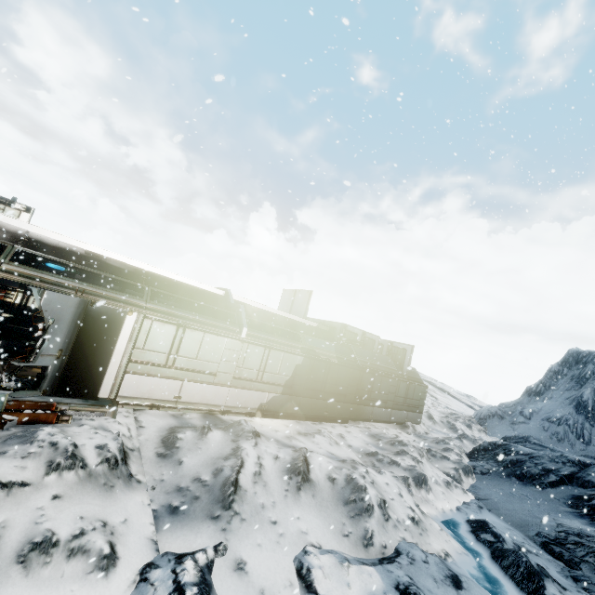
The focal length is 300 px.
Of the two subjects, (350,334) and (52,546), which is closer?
(52,546)

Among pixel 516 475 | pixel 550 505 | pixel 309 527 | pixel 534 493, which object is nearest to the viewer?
pixel 309 527

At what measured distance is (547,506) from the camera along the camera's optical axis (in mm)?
12062

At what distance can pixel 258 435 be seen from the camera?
362 inches

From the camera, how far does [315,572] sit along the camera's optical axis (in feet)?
18.8

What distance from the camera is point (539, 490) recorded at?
43.3ft

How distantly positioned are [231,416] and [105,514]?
6076mm

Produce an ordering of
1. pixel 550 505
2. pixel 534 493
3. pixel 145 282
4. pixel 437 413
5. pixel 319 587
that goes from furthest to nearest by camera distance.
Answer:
pixel 437 413
pixel 534 493
pixel 550 505
pixel 145 282
pixel 319 587

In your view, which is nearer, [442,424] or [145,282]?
[145,282]

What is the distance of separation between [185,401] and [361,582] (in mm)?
7043

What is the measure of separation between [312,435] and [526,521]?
8.34 metres

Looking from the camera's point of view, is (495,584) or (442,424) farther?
(442,424)

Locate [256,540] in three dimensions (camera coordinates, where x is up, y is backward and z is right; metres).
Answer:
(-4.95, -6.05, -0.84)

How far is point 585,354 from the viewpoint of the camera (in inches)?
1176

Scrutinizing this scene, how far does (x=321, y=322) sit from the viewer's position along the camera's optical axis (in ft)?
62.6

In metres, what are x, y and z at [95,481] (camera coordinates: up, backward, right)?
(-3.56, -5.77, -3.92)

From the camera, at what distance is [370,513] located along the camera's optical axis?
783cm

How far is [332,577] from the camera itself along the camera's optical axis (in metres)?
5.78

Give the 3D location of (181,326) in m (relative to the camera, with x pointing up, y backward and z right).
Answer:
(-0.99, -10.05, -3.91)

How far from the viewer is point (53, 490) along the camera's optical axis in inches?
205

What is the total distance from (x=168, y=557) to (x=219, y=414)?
5929 millimetres

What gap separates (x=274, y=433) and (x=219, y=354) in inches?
137

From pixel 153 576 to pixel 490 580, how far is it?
8.41 meters
